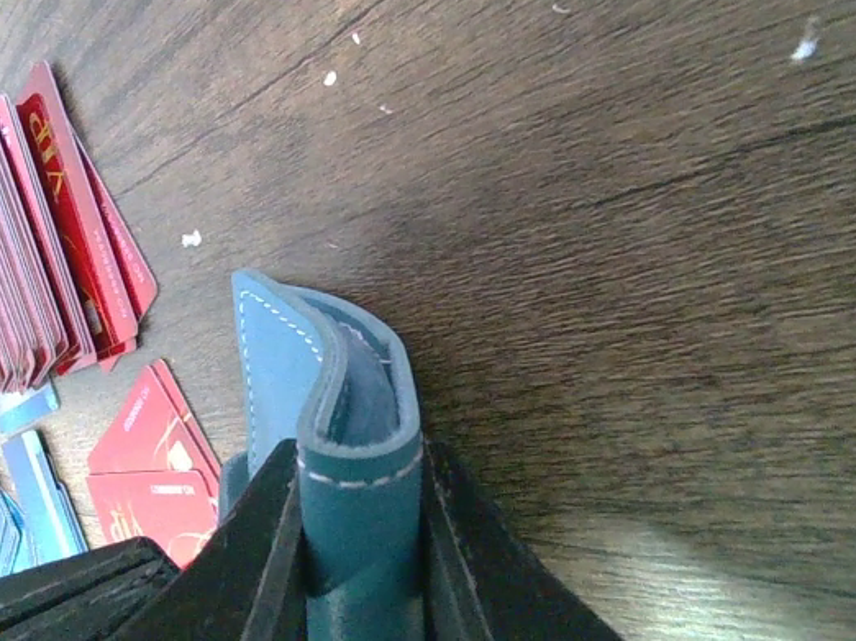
> Distance and direction, both horizontal and vertical, from the gripper's aim to the red card at pixel (158,505), in centimetres?
Left: 6 cm, then down: 8 cm.
> How far is the red card at pixel (158,505) in front of your fingers, counting only the direction they point, in centimetres?
7 cm.
